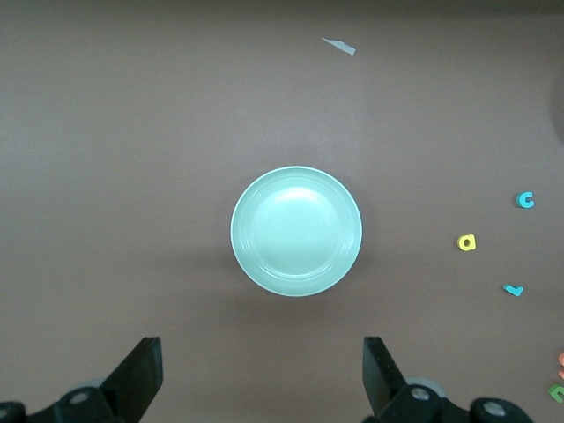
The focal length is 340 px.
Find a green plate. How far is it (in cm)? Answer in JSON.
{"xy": [296, 225], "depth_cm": 53.3}
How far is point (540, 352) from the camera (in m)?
0.55
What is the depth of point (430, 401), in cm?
10.0
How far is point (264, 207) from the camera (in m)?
0.53
